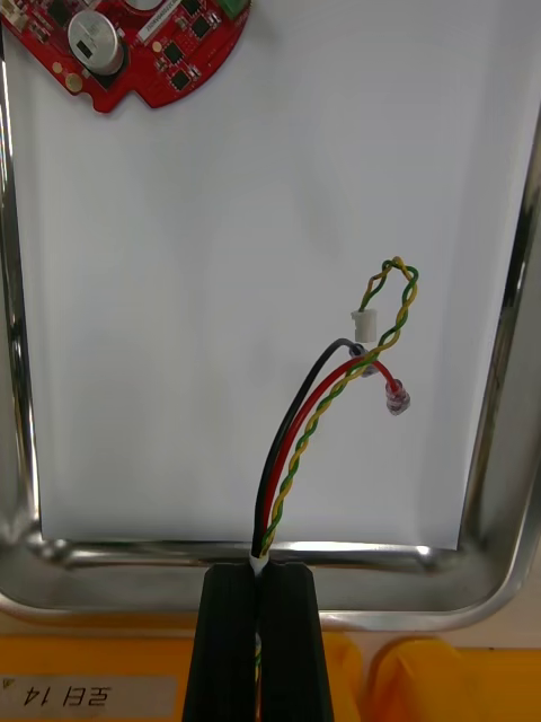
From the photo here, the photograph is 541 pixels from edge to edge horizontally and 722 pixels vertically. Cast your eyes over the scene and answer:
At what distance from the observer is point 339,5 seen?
0.164m

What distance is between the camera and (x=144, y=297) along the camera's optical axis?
191mm

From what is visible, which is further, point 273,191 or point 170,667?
point 170,667

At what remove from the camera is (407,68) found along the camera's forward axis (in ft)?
0.562

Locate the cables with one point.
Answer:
[307, 431]

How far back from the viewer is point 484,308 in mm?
199

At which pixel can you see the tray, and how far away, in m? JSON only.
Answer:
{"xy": [513, 451], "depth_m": 0.199}

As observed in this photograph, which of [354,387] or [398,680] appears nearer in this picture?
[354,387]

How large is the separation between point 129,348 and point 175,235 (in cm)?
5.3

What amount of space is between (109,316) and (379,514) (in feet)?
0.534

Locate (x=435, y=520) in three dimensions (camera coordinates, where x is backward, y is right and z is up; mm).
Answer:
(-228, 90, -82)

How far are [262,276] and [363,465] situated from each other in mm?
104

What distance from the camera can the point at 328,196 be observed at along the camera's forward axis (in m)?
0.183

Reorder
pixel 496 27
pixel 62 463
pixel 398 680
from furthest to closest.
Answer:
pixel 398 680
pixel 62 463
pixel 496 27

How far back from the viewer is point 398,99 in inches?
6.85

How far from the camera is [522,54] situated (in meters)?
0.172

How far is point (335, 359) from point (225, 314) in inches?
2.10

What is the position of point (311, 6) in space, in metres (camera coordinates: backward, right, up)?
(-0.164, 0.019, 0.132)

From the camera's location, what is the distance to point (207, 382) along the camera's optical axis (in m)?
0.202
